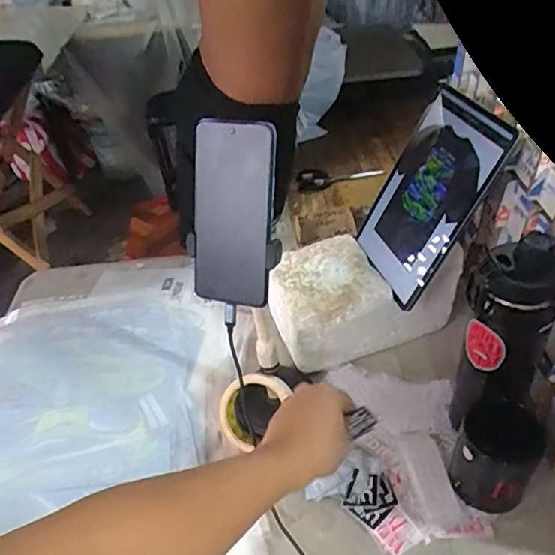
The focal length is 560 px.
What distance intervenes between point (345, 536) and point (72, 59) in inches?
90.65

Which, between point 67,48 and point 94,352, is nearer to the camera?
point 94,352

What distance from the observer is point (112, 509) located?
0.348m

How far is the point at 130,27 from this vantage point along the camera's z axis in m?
2.378

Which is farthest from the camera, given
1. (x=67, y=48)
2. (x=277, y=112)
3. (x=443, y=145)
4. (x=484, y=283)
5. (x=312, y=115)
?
(x=67, y=48)

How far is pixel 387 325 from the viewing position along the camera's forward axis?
75.7 centimetres

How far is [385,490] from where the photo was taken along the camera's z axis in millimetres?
625

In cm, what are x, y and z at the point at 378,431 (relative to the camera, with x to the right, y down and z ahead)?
(12.4, 18.9, 68.2)

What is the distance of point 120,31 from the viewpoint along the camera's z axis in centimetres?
233.9

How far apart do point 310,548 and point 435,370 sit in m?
0.286

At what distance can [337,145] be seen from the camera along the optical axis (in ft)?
4.460

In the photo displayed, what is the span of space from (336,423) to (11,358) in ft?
1.769

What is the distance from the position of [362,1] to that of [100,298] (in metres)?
1.565

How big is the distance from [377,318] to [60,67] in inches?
84.79

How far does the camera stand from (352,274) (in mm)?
744

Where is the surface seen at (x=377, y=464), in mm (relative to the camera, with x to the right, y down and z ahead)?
(117, 219, 650)

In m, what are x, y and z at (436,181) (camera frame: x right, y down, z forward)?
(0.197, -0.118, 0.687)

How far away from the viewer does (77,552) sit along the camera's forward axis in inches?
12.06

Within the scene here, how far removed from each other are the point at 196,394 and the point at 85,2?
2327 mm

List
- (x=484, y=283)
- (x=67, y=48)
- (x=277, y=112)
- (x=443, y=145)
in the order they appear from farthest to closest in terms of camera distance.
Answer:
(x=67, y=48) > (x=277, y=112) > (x=443, y=145) > (x=484, y=283)

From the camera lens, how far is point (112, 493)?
36.6 cm

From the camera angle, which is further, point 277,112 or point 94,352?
point 277,112

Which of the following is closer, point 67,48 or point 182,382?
point 182,382
